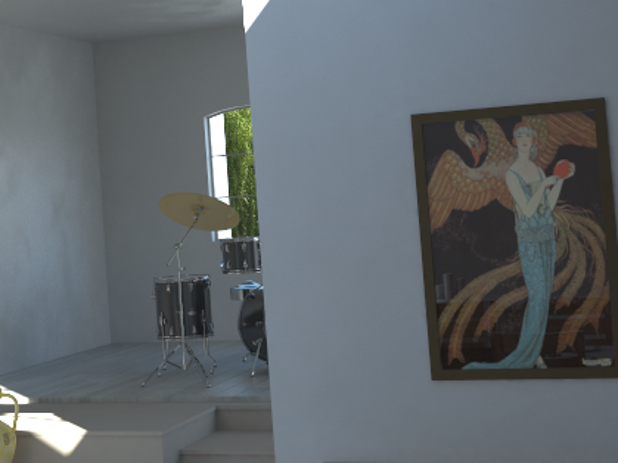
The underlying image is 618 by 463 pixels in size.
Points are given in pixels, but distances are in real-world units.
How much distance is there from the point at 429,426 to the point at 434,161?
1041 millimetres

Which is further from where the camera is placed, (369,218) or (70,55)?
(70,55)

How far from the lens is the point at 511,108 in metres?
5.13

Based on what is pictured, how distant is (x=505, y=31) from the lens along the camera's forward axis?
16.8ft

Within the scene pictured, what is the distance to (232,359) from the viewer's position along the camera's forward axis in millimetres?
10862

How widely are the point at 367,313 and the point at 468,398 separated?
505 mm

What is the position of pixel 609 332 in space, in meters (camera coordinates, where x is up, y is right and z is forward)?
(-0.37, 1.11, 5.08)

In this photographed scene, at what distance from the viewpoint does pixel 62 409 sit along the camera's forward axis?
884 centimetres

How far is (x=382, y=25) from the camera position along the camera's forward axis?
5.27 metres

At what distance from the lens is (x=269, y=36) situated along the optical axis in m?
5.40

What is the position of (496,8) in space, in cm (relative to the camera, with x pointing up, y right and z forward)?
(87, 73, 514)

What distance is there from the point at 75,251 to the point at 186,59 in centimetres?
210

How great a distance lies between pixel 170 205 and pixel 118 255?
3.04 m

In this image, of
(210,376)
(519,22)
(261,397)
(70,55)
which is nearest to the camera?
(519,22)

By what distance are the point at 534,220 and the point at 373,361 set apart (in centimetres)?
85

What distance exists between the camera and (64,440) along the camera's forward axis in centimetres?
796

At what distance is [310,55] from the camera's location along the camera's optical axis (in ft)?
17.6

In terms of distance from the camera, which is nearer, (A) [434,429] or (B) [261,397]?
(A) [434,429]

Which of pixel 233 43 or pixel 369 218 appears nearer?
pixel 369 218

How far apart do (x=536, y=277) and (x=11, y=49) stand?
7065mm

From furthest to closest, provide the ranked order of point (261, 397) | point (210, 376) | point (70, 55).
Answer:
point (70, 55) > point (210, 376) > point (261, 397)

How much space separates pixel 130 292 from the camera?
497 inches

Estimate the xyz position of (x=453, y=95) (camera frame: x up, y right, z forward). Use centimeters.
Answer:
(54, 57, 520)
